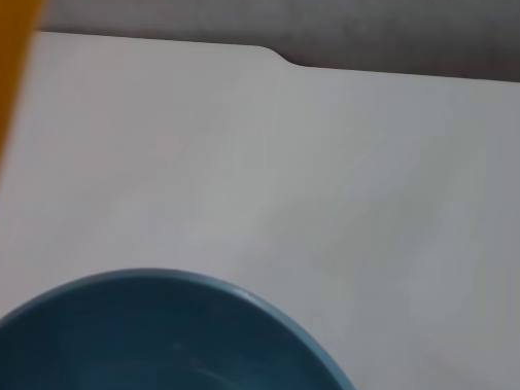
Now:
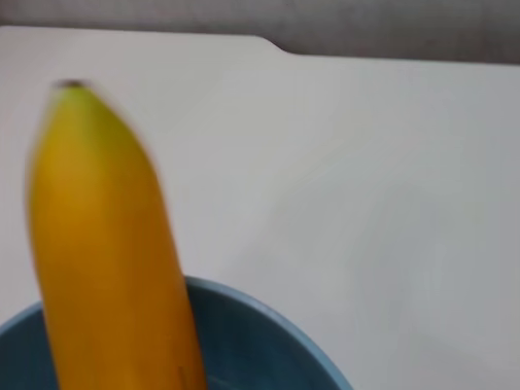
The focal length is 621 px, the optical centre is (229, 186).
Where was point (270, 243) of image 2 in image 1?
[270, 252]
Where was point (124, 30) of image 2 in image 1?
[129, 37]
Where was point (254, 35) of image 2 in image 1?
[259, 45]
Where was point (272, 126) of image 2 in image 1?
[275, 135]
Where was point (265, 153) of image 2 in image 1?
[267, 163]
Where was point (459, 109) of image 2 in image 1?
[462, 124]
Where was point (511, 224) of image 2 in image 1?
[511, 240]
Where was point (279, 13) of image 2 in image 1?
[284, 24]
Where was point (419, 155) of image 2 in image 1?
[421, 169]
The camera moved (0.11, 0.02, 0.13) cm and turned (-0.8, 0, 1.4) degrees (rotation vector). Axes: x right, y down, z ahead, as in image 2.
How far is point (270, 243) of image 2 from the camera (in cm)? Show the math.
Match in image 1: (270, 252)
Lens distortion: small
Corrected for the turn = (270, 252) rotated by (0.8, 0, -1.4) degrees = (271, 242)
Disparity in x = 271 - 270 = 1 px, too small to triangulate
Depth ≈ 41.4 cm
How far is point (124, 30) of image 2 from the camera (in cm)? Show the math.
Match in image 1: (129, 37)
Lens distortion: small
Corrected for the turn = (129, 37) rotated by (0.8, 0, -1.4) degrees = (125, 30)
Disparity in x = 125 - 124 = 1 px, too small to triangulate
Depth ≈ 67.5 cm
